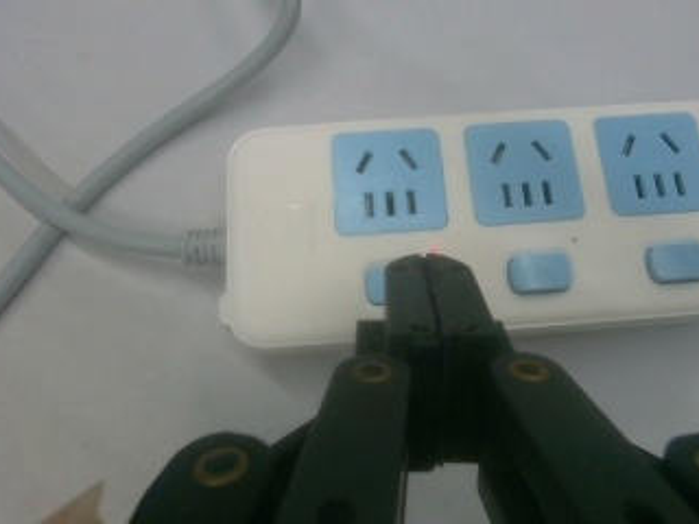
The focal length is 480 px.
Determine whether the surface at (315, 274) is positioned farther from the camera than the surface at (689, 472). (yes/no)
Yes
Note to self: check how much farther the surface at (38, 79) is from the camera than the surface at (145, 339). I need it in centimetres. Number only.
2.8
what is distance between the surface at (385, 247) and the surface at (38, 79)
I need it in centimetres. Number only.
16.0
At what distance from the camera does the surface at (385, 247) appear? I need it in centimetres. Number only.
14.1
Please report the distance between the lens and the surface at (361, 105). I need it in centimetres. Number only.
18.6
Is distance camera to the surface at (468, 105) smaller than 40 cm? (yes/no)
Yes
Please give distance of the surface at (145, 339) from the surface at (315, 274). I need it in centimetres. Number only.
7.0
